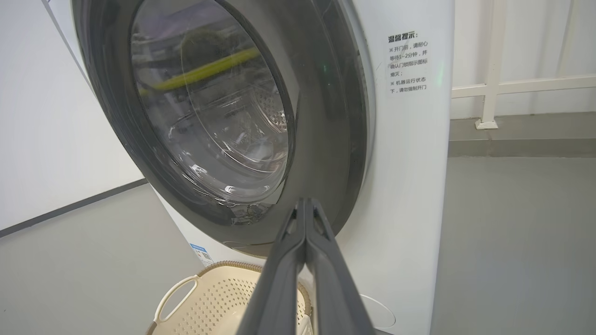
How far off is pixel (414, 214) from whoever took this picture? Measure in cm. About 25.1 centimetres.
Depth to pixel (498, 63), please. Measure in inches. Depth: 31.2 inches.
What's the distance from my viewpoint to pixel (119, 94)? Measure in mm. 371 millimetres.
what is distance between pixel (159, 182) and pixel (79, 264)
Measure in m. Estimated: 0.827 metres.
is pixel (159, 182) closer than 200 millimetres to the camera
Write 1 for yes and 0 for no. 0
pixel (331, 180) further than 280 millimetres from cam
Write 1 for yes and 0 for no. 0
